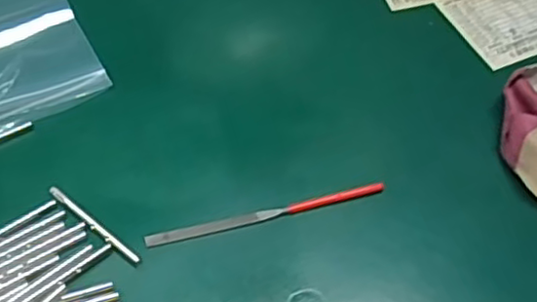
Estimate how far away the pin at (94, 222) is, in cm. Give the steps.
Edge pixels: (49, 188), (139, 263)
True span ≈ 7.4 cm
Span in the image = √((139 − 49)² + (263 − 188)²) = 117 px
Focal length ≈ 660 px
Depth = focal length × true span / span in the image = 660 × 7.4 / 117 = 41.7 cm
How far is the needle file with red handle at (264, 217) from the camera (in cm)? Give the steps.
Edge pixels: (145, 242), (384, 188)
True span ≈ 15.9 cm
Span in the image = √((384 − 145)² + (242 − 188)²) = 245 px
Depth = focal length × true span / span in the image = 660 × 15.9 / 245 = 42.8 cm
